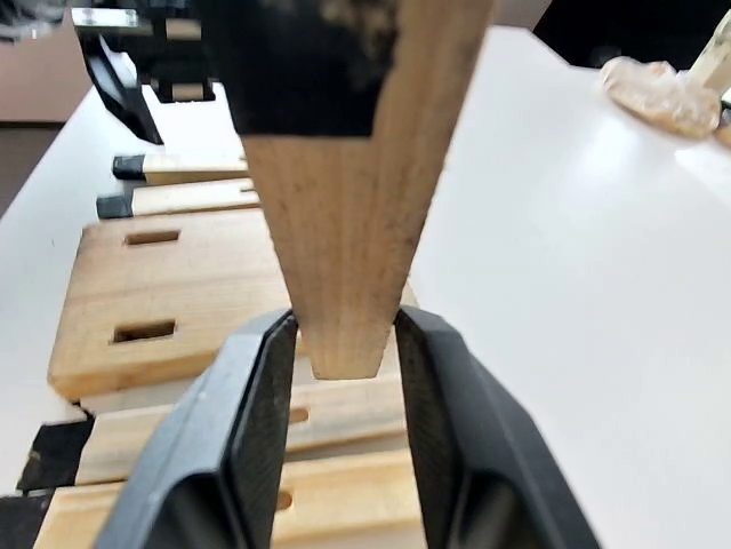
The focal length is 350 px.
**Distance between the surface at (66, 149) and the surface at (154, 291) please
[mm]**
243 mm

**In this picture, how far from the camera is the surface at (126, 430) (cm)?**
17.9 cm

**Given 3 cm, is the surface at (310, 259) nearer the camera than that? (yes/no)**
no

